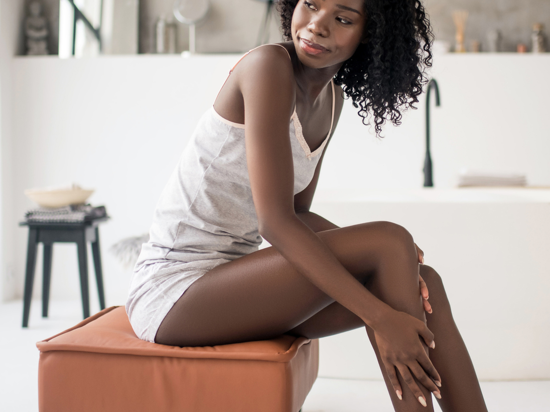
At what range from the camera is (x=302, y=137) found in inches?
58.9

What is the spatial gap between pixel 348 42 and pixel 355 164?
2773 millimetres

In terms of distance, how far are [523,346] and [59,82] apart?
289 cm

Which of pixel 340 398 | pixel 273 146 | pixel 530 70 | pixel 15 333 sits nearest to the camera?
pixel 273 146

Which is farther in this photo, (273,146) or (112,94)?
(112,94)

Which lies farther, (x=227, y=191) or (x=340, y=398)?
(x=340, y=398)

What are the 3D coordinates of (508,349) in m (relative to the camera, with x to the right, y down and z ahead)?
(0.79, 0.48, 2.58)

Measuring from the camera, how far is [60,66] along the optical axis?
168 inches

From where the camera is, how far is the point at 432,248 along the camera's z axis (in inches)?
99.8

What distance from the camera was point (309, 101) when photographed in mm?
1524

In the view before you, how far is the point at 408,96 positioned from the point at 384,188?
6.94ft

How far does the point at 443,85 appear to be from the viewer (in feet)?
13.7

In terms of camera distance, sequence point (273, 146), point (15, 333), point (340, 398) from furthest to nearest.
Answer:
point (15, 333) > point (340, 398) > point (273, 146)

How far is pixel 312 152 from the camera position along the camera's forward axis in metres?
1.58

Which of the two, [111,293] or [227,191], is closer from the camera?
[227,191]

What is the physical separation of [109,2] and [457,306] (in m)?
2.92

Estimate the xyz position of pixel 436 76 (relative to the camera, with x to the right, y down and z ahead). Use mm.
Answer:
(873, -702, 4174)

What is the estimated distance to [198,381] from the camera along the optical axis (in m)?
1.41

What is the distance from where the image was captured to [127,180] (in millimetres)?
4331

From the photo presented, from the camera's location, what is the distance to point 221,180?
58.6 inches

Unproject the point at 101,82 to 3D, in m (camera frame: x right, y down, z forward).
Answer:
(-0.95, -0.68, 4.29)

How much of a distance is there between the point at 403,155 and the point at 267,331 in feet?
9.39

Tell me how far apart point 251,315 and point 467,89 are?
121 inches
